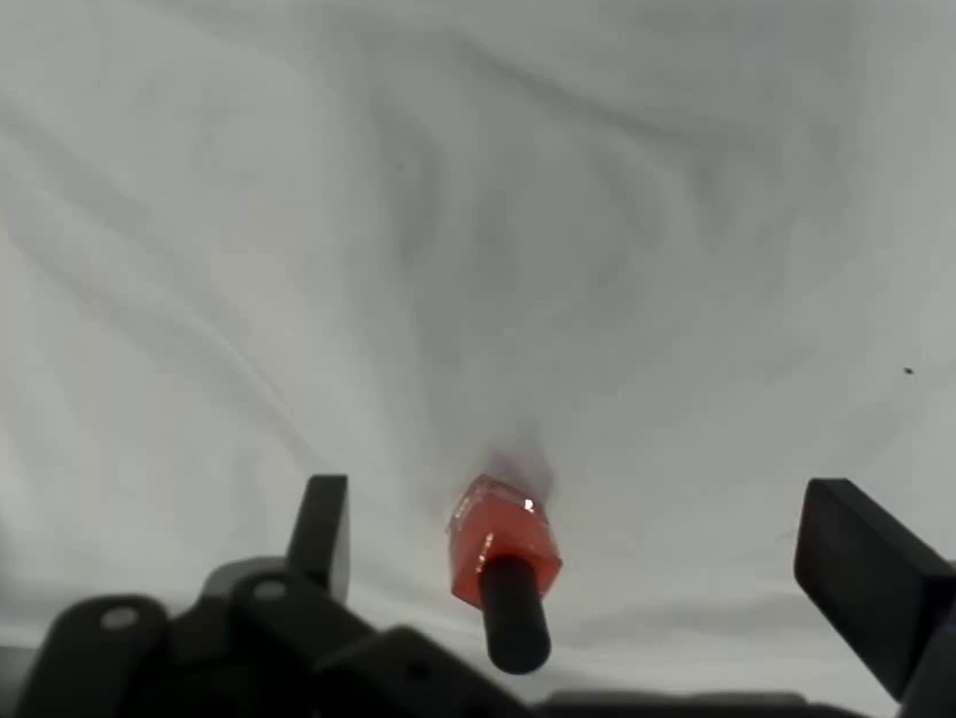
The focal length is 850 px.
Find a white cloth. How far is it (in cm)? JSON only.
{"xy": [226, 231], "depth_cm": 27.2}
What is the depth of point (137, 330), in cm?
28.3
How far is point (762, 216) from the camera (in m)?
0.27
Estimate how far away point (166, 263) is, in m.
0.28
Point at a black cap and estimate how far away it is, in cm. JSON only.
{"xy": [519, 644], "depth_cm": 22.3}
